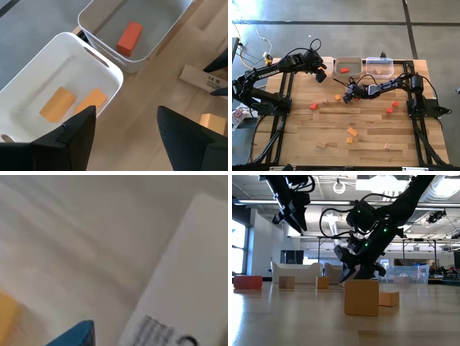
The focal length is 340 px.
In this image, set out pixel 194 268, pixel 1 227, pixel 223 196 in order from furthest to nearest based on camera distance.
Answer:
pixel 1 227
pixel 223 196
pixel 194 268

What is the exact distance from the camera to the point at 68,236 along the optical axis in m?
0.15

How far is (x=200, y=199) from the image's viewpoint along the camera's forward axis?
0.419 feet

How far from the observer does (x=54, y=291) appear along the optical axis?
0.14 meters

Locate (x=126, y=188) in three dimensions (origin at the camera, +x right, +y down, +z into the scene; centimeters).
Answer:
(0.6, -3.2, 15.4)

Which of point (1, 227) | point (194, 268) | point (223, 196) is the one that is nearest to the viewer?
point (194, 268)

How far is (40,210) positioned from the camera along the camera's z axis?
0.16 m

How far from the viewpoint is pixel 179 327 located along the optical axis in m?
0.11

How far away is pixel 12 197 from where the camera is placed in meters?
0.17

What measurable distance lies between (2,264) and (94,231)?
44mm

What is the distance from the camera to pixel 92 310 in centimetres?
13.4

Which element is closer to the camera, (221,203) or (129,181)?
(221,203)

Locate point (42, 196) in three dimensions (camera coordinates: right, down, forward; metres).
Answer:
(-0.034, -0.031, 0.164)

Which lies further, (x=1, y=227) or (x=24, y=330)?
(x=1, y=227)

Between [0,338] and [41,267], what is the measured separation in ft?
0.11

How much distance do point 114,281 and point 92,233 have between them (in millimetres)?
26

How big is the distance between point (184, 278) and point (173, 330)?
0.76 inches

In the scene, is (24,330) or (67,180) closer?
(24,330)

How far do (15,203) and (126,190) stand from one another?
0.180 ft

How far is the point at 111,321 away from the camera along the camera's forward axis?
5.14 inches

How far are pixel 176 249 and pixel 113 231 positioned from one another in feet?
0.11

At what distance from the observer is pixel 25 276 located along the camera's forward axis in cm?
14.8

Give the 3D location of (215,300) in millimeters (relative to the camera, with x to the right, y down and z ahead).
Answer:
(35, 14, 112)
